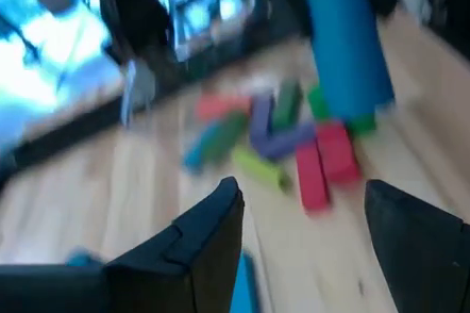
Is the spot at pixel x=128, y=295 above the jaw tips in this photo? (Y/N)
N.

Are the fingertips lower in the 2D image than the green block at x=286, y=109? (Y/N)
Y.

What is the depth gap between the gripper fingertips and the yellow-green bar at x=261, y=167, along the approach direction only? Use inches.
9.2 inches.

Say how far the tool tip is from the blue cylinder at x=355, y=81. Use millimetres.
58 millimetres.

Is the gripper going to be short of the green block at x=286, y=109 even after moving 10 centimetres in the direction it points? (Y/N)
Y.

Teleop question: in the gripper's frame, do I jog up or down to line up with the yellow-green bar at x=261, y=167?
Down.

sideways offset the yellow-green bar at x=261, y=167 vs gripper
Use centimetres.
2.3 centimetres left.

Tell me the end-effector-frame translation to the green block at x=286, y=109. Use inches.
0.2 inches right, 2.1 inches down, 12.0 inches forward.

